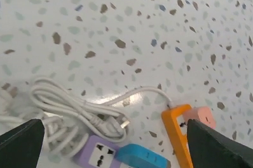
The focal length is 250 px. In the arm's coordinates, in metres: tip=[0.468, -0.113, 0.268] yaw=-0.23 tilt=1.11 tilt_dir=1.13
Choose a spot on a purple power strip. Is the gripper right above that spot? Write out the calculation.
Purple power strip: at (104, 158)
Spot straight below the gripper: (58, 132)
Error right in the image ~ 0.068 m
Error up in the image ~ -0.036 m
Image right, in the arm's axes = (cos(yaw), sin(yaw)) = (cos(-0.23), sin(-0.23)) = (0.974, -0.228)
Image up, in the arm's axes = (-sin(yaw), cos(yaw)) = (0.228, 0.974)
Move = error right * image right + error up * image up = 0.068 * (0.974, -0.228) + (-0.036) * (0.228, 0.974) = (0.058, -0.051) m
Target = tip + move = (0.468, -0.113) + (0.058, -0.051) = (0.526, -0.164) m
Length of the move = sqrt(0.058**2 + (-0.051)**2) = 0.077 m
Lined up (within 0.02 m)? 0.077 >= 0.02, so no
